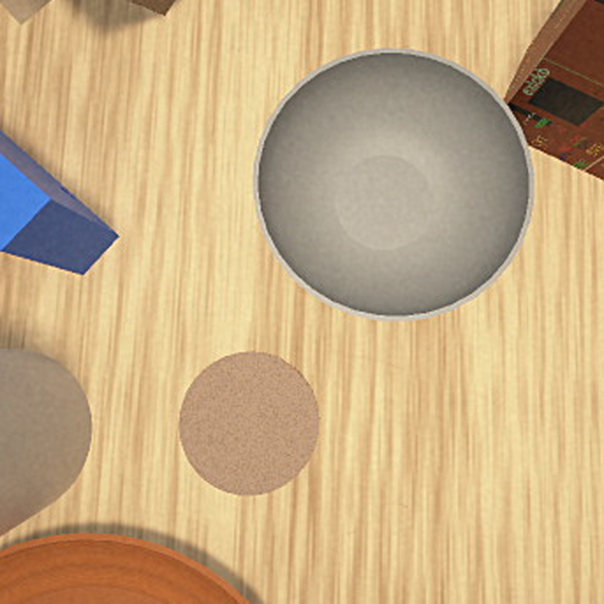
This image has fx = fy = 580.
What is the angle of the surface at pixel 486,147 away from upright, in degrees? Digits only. 33
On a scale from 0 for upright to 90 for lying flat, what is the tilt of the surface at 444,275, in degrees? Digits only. 43
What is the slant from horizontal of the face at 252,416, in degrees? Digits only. 0
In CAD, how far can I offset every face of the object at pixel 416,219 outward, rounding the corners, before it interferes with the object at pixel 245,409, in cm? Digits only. 5.4
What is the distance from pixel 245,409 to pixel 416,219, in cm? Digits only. 16.0
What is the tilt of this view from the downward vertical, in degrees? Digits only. 5
